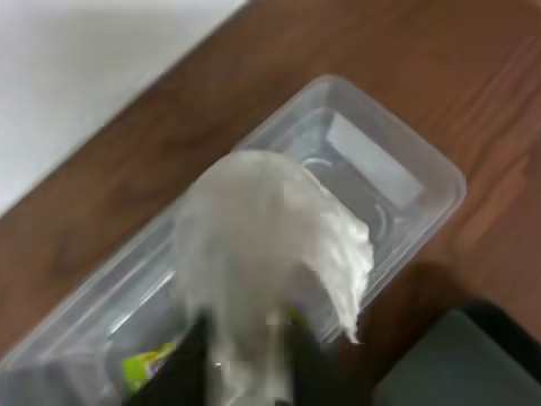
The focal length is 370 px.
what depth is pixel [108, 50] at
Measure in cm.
31.3 centimeters
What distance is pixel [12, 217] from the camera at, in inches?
14.1 inches
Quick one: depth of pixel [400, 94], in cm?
38.4 centimeters
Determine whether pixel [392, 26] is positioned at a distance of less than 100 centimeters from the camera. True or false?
True
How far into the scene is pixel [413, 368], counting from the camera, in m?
0.307 meters
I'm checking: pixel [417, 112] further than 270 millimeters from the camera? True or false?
True
